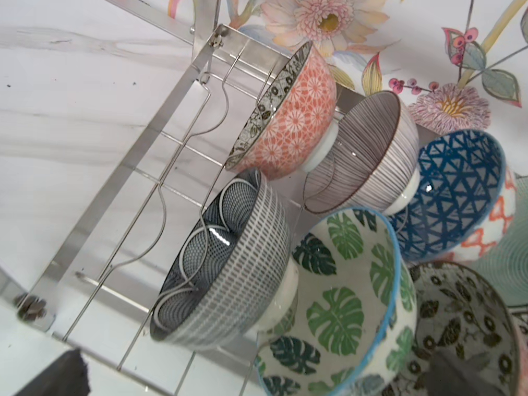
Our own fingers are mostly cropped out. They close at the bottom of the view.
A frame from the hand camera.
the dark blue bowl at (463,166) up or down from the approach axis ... down
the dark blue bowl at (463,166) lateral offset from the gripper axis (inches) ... 8 to the right
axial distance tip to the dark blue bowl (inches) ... 8
